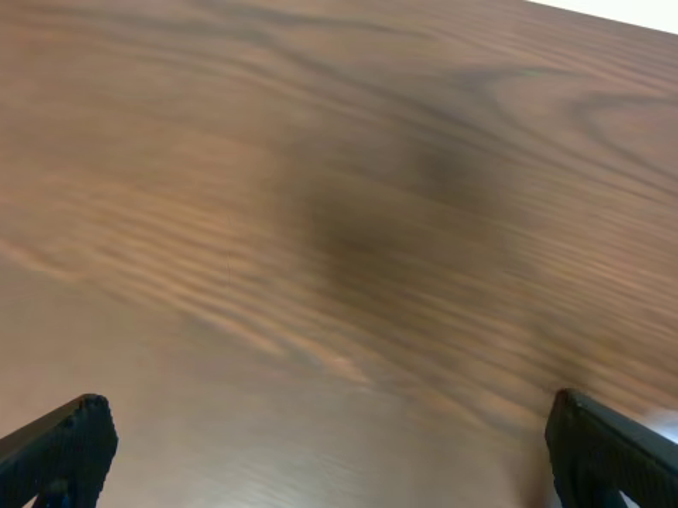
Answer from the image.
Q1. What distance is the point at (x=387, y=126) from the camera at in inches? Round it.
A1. approximately 14 in

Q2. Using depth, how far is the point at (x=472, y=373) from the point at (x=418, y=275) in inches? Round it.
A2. approximately 3 in

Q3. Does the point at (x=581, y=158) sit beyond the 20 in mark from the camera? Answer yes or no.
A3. no

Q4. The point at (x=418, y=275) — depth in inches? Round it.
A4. approximately 13 in

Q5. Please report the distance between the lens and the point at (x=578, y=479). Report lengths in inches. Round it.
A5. approximately 3 in

